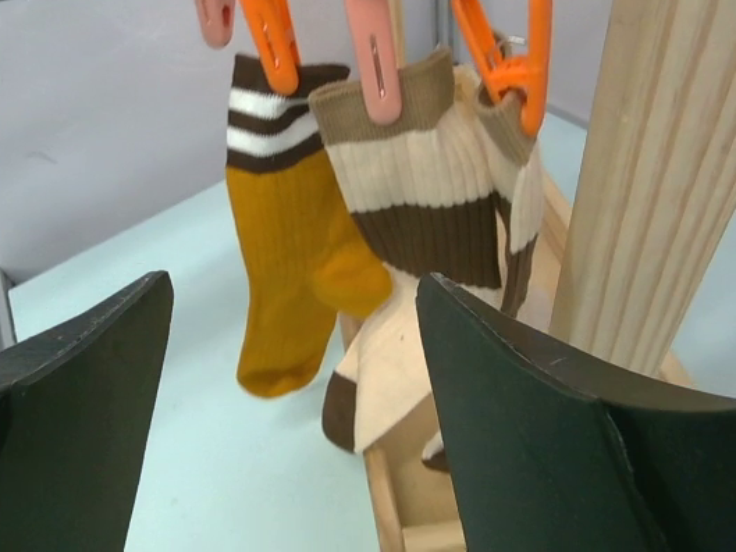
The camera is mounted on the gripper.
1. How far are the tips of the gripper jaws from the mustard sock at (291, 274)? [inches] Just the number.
8
